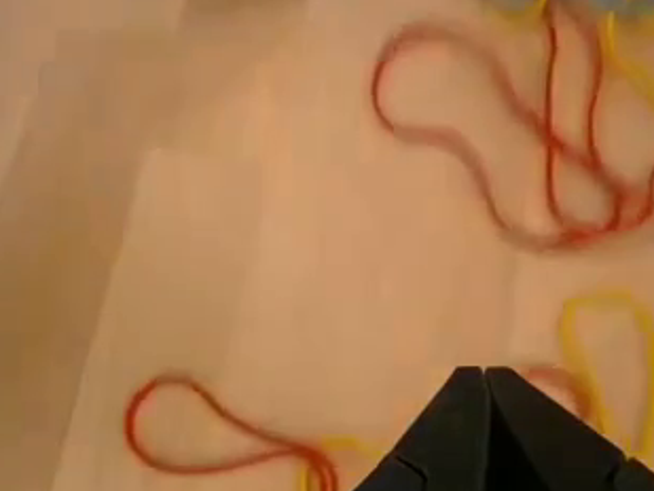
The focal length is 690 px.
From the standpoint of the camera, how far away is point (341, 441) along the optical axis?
0.220 m

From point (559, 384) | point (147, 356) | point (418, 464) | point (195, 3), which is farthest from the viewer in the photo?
point (195, 3)

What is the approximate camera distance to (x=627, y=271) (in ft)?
0.724

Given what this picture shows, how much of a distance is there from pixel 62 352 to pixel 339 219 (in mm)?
106

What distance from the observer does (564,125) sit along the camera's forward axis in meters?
0.239

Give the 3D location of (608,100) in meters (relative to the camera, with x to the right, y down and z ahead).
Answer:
(0.101, -0.052, 0.239)

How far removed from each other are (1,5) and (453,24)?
180 millimetres

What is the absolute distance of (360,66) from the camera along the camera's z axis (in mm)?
258

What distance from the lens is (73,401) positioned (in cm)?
23.8

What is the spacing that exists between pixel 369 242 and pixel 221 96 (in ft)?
0.264

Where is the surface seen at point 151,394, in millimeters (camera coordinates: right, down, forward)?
(-58, 50, 235)

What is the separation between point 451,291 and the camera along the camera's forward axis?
22.9cm

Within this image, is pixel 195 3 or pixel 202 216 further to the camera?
pixel 195 3

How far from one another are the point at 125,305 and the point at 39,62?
0.348 ft

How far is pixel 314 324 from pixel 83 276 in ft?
0.278

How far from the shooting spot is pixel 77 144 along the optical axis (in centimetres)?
26.7

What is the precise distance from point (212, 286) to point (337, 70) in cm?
9.2

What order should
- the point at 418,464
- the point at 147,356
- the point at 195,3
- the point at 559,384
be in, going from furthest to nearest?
the point at 195,3, the point at 147,356, the point at 559,384, the point at 418,464

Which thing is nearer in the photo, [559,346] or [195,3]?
[559,346]

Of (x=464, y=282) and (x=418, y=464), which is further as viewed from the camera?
(x=464, y=282)

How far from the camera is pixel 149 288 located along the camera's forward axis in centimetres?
24.6

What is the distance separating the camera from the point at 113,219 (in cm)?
25.6

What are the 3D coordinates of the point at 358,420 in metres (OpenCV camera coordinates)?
(0.011, 0.057, 0.221)
